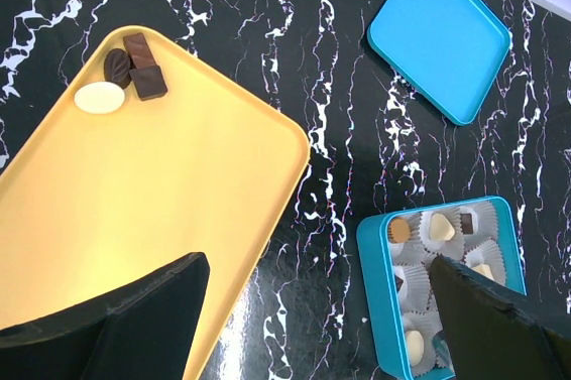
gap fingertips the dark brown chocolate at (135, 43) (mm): 326
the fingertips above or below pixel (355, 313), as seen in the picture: above
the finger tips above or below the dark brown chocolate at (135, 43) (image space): below
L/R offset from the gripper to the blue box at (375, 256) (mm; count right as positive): 55
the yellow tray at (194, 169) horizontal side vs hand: left
